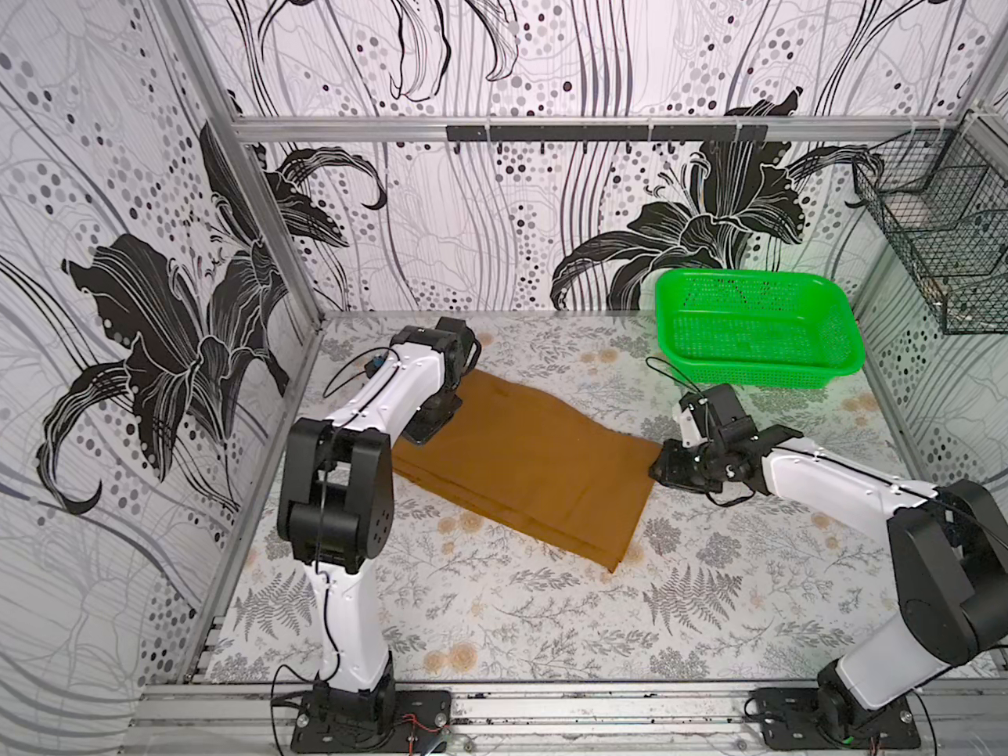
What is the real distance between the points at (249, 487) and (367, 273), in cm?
47.2
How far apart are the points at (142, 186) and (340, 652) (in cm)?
64.8
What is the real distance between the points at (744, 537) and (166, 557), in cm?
87.1
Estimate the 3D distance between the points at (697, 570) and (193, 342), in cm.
85.0
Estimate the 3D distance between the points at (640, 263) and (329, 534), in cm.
84.8
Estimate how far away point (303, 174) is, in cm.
101.8
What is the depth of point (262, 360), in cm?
107.1
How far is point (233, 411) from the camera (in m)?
0.984
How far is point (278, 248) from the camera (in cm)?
110.4
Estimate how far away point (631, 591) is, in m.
0.865
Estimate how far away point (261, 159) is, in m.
0.988
